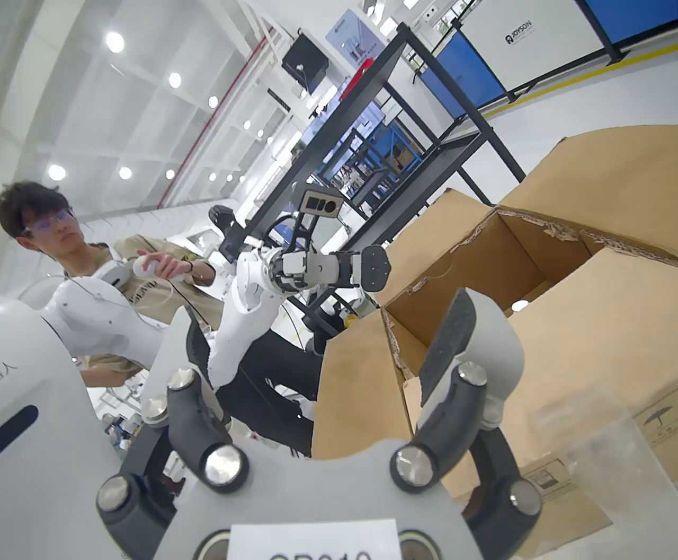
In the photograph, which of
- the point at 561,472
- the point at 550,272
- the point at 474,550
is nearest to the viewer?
the point at 474,550

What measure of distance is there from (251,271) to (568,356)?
396 millimetres

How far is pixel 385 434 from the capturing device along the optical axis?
241 mm

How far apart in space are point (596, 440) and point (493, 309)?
0.443 feet

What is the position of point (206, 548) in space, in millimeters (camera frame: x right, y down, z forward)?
(-23, 51, 45)

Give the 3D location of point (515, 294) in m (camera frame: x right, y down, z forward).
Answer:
(0.306, 0.029, 0.414)

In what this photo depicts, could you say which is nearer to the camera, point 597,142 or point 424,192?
point 597,142

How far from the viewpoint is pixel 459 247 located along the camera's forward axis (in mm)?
389

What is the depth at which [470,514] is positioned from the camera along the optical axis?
0.063 meters

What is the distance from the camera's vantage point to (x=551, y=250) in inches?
11.57

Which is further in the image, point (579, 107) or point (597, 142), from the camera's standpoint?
point (579, 107)

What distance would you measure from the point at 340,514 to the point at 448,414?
0.035 m

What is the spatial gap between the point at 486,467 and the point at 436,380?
27mm

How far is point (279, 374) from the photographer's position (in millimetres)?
897

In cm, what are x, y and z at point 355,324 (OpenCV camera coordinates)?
(4.2, 8.3, 45.0)

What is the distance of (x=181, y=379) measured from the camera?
0.074 meters

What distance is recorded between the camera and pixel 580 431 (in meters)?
0.135

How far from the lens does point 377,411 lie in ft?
0.876

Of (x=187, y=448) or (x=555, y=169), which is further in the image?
(x=555, y=169)

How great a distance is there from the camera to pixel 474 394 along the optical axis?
68 mm

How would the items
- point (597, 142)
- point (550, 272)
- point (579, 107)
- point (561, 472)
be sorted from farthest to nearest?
point (579, 107) → point (550, 272) → point (597, 142) → point (561, 472)

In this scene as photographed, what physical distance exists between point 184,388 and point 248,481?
0.032 meters

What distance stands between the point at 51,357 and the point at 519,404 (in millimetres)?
519
